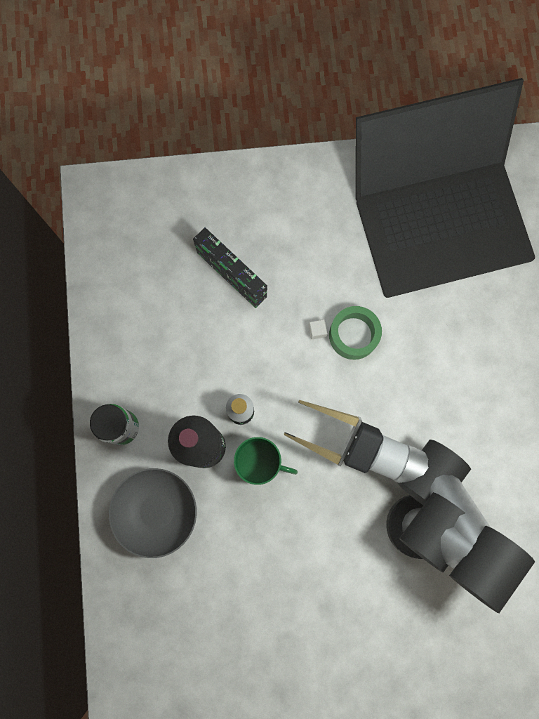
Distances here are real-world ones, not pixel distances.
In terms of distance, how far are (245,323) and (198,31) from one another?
1405 millimetres

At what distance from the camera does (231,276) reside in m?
1.393

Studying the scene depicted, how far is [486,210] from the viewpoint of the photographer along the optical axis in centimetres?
149.3

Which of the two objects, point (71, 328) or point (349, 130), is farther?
point (349, 130)

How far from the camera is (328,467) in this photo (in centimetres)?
140.7

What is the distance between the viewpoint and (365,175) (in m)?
1.443

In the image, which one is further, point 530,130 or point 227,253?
point 530,130

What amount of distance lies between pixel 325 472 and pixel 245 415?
22.0 centimetres

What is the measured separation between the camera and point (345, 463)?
4.130ft

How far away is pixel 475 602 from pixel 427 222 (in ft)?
2.623

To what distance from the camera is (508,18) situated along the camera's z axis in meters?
2.375

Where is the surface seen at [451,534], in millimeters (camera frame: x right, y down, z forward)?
(311, 299, 1162)

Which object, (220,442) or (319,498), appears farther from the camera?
(319,498)

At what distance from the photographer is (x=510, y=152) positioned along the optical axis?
153.1 cm

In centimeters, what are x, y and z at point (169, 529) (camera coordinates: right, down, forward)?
(-20.3, 34.5, 137.7)

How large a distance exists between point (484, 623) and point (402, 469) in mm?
386

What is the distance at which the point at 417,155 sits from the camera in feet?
4.698

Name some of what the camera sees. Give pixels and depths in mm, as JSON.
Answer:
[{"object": "bowl", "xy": [152, 513], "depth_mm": 1384}]
